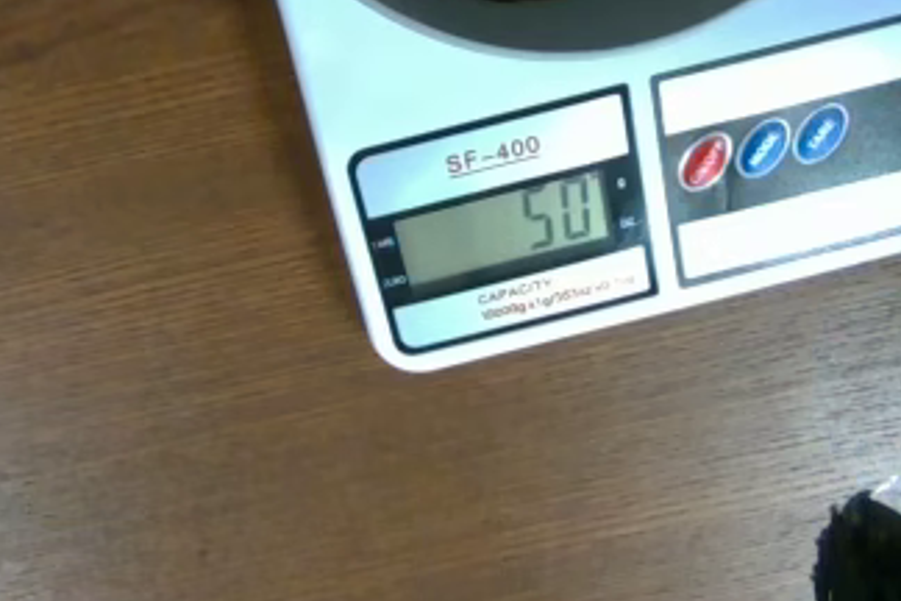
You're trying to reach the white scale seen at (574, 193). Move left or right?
For alignment with the white scale seen at (574, 193), the direction of travel is right.
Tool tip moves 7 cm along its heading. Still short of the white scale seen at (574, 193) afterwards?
Yes.
